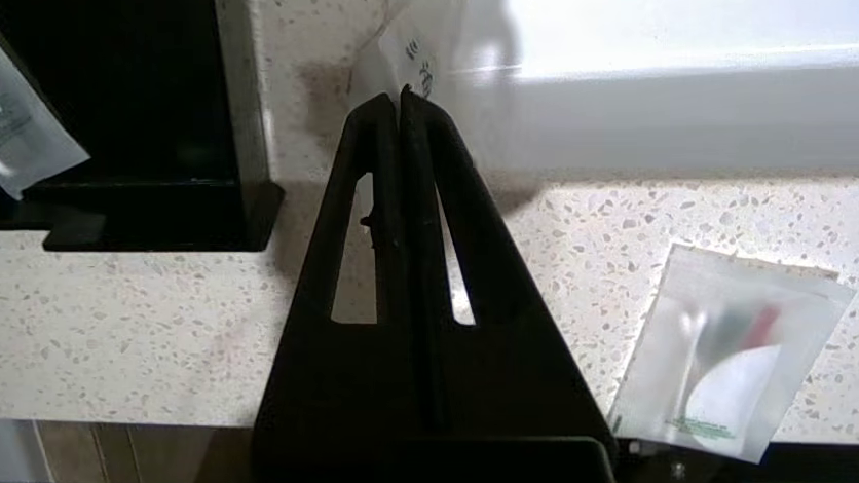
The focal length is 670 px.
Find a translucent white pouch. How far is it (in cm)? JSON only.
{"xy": [745, 316], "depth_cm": 26.6}
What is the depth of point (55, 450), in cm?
68.8
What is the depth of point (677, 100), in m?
0.28
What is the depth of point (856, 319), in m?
0.27
